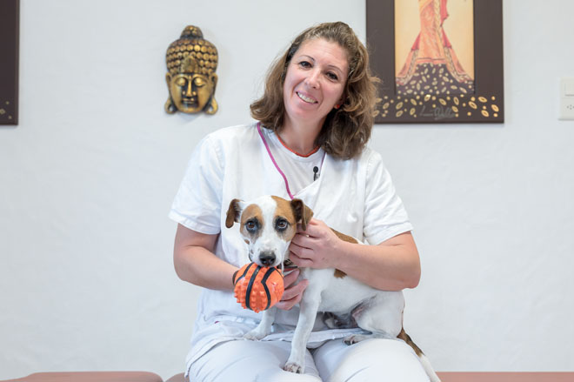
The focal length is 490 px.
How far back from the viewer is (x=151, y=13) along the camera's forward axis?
2002 mm

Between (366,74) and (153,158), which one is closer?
(366,74)

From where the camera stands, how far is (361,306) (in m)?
1.25

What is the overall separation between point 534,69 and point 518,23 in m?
0.19

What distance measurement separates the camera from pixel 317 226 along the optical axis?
1.10m

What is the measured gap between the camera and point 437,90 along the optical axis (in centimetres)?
196

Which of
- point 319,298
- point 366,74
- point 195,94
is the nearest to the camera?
point 319,298

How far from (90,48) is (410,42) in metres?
1.31

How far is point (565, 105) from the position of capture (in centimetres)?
197

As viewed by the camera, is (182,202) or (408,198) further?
(408,198)

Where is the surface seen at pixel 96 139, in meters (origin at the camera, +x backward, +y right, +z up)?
(-2.00, -0.78, 0.21)

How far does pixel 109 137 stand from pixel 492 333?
1.75 meters

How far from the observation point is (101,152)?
2002 mm

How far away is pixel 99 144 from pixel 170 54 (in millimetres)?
467

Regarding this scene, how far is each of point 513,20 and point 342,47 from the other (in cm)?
104

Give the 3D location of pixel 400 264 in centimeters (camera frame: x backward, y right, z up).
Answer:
(-126, 29, -19)

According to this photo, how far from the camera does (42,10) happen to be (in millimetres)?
2006

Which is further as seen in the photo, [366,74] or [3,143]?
[3,143]

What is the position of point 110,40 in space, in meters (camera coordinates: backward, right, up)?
(-2.00, -0.72, 0.62)

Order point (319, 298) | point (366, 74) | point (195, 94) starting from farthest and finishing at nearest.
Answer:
point (195, 94), point (366, 74), point (319, 298)

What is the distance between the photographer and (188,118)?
2000 mm

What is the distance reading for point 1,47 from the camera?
1.99m

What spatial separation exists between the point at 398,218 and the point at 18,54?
5.51 ft
